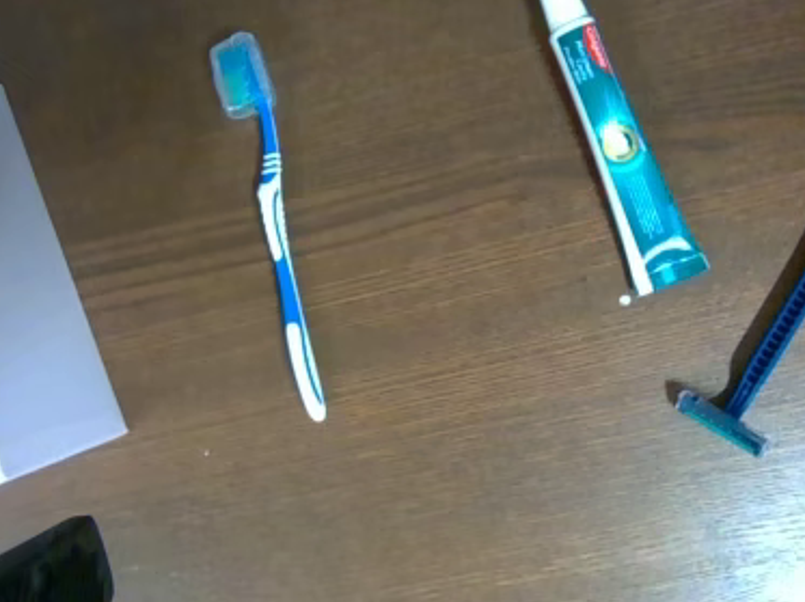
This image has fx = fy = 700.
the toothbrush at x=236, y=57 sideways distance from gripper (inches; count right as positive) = -4
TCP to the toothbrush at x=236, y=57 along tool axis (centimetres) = 28
